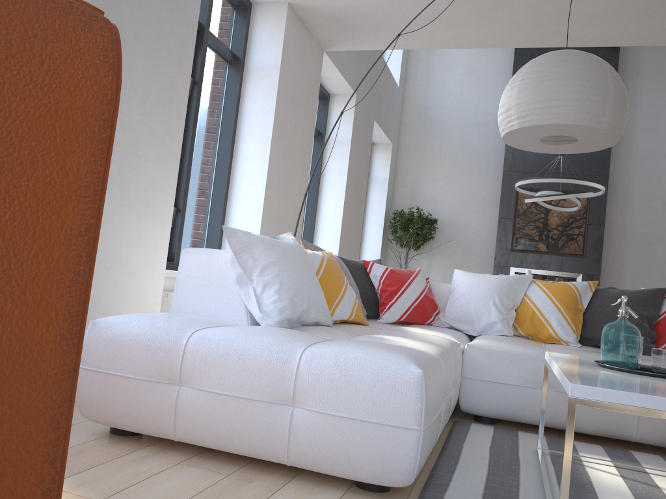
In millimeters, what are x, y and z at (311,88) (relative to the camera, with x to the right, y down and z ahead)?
(-214, -1579, 5659)

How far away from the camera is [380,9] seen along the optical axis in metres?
4.90

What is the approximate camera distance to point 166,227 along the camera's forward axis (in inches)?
139

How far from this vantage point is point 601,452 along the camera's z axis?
260 cm

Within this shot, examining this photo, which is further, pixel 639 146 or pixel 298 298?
pixel 639 146

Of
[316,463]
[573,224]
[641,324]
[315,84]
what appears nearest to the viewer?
[316,463]

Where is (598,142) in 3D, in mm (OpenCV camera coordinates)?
(1294, -521, 2810)

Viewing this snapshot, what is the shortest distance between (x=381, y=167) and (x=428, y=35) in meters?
4.12

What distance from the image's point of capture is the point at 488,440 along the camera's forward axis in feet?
8.52

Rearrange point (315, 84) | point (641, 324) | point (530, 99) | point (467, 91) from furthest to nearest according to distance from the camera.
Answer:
point (467, 91) → point (315, 84) → point (641, 324) → point (530, 99)

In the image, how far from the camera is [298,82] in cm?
533

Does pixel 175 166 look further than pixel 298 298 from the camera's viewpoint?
Yes

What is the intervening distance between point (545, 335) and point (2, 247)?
3.45 meters

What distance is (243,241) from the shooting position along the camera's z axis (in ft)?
7.98

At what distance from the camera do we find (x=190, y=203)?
4640mm

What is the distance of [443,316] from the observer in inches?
146

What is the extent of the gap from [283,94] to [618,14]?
2776 millimetres

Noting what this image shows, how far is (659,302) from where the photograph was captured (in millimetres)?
3418

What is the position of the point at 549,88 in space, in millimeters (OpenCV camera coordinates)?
(980, -727, 2605)

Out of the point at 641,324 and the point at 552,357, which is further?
the point at 641,324

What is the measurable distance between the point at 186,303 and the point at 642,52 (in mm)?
8835

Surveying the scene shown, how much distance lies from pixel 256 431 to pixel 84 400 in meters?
0.67

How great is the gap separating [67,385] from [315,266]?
252 cm
